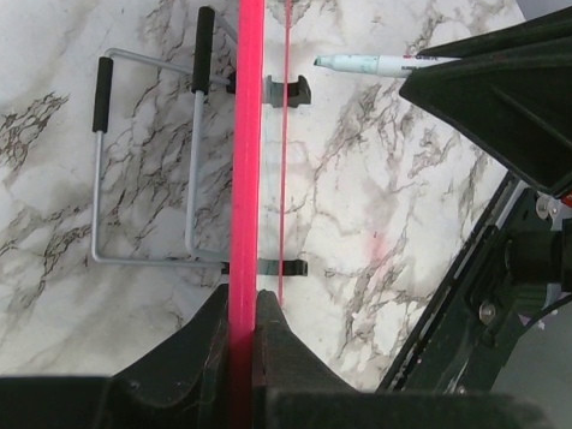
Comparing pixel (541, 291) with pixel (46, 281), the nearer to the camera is pixel (46, 281).
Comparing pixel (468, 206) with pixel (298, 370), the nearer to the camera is pixel (298, 370).
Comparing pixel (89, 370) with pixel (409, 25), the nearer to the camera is pixel (89, 370).
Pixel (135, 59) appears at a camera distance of 350 mm.
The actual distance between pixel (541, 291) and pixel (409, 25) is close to 364 mm.
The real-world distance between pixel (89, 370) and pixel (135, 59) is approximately 227 mm.
